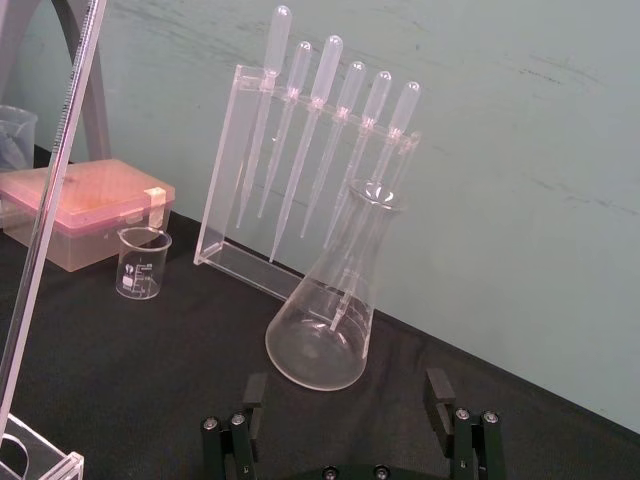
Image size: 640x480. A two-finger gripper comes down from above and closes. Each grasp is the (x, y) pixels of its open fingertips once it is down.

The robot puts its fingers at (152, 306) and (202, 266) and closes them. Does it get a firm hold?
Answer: No

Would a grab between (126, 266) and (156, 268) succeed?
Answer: No

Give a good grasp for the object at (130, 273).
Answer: [[100, 263], [179, 271]]

